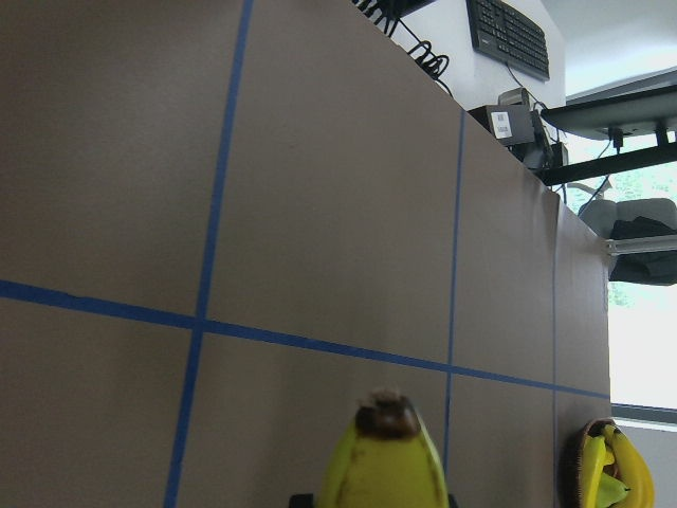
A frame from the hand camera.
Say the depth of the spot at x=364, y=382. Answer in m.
Roughly 0.535 m from the viewpoint.

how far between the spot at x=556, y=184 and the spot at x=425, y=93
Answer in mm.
~653 mm

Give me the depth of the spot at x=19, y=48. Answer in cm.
31.2 cm or so.

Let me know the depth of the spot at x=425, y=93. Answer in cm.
It's 68.2 cm away.

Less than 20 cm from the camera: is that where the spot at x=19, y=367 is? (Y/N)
N

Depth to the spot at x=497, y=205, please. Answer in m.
It's 0.827 m away.

